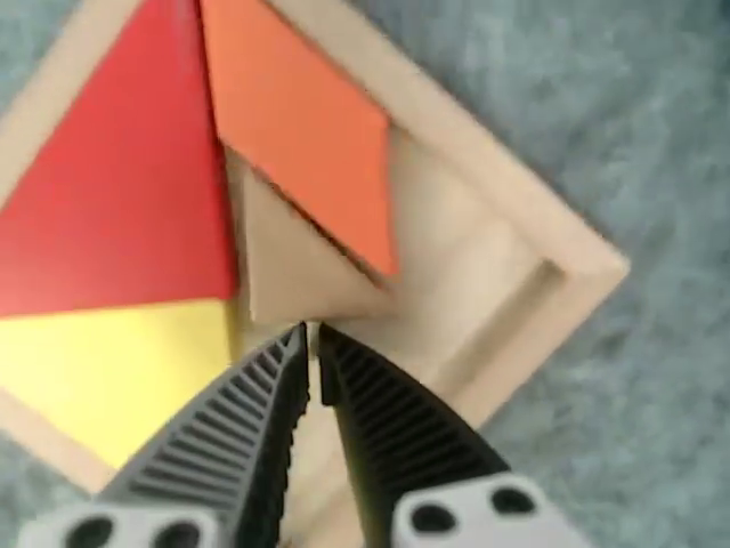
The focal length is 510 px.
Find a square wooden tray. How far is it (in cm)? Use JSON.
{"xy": [549, 298], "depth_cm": 11.2}
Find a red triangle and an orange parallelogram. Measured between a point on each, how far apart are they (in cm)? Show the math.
Red triangle: pixel (126, 194), depth ≈ 10.9 cm
Orange parallelogram: pixel (301, 125), depth ≈ 10.5 cm
Difference in the image plane ≈ 4.0 cm
Depth difference = 10.9 − 10.5 = 0.4 cm
Total distance = √(difference in the image plane² + depth difference²) = √(4.0² + 0.4²) = 4.0 cm
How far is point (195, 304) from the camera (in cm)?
11.3
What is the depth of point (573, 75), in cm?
11.2
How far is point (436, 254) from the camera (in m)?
0.117
